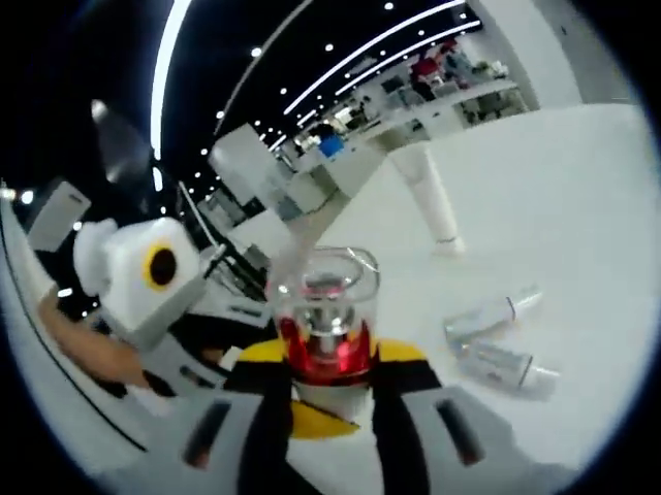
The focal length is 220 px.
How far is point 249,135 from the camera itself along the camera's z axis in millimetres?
4103

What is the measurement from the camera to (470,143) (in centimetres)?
58.3

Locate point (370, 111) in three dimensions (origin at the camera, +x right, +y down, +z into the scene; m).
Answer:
(0.973, -3.393, 4.681)

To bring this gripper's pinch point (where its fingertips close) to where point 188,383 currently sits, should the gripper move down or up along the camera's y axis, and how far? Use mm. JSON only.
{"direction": "down", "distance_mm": 20}

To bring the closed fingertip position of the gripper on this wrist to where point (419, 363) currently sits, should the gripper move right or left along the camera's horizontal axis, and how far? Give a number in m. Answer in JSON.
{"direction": "right", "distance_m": 0.027}

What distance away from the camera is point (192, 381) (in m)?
0.08

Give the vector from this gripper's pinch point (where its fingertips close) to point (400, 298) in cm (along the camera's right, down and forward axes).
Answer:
(9.3, 2.6, 18.6)

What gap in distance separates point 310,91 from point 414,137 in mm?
2685

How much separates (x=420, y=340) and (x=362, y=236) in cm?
34.4

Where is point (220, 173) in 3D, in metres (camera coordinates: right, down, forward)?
(-2.519, -1.623, 4.247)

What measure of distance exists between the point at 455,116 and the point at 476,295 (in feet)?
7.01

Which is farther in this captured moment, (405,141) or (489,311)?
(405,141)

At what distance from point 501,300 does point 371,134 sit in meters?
2.92

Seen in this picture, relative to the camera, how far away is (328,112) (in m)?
4.71

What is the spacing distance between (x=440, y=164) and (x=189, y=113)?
12.336 feet

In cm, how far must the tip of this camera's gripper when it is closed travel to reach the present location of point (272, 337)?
5.3

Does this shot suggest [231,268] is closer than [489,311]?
No

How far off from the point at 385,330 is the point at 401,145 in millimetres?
3347

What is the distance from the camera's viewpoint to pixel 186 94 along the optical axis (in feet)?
6.53

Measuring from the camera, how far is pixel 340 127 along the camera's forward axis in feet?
15.85

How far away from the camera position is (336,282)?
76 millimetres

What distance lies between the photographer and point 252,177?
13.540 ft

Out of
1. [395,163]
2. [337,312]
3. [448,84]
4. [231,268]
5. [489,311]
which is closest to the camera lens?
[337,312]

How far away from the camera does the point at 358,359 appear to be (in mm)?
78

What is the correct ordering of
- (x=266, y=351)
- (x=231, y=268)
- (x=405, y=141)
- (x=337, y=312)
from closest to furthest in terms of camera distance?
(x=337, y=312) → (x=266, y=351) → (x=231, y=268) → (x=405, y=141)

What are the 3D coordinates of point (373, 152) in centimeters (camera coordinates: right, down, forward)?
(52.4, -118.1, 252.5)

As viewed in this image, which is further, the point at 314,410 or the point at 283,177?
the point at 283,177
